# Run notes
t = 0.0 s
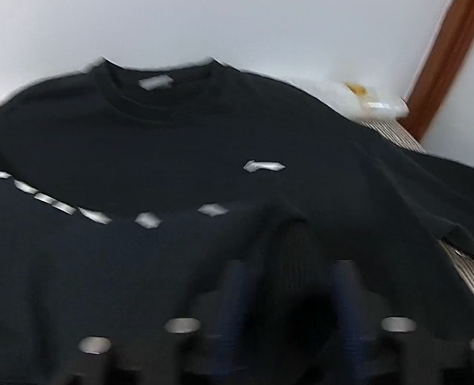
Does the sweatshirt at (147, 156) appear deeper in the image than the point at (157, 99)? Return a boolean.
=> False
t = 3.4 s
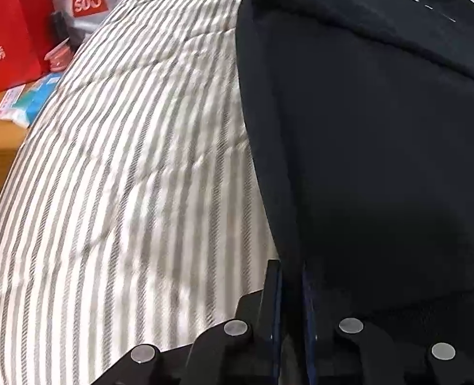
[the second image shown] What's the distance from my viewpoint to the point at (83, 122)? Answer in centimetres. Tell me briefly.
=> Estimated at 17.2 centimetres.
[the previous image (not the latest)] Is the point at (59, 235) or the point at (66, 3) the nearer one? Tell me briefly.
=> The point at (59, 235), it seems.
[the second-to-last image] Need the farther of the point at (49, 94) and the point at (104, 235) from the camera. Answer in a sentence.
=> The point at (49, 94) is further.
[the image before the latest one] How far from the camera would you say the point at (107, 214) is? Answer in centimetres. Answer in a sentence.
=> I'd say 24.3 centimetres.
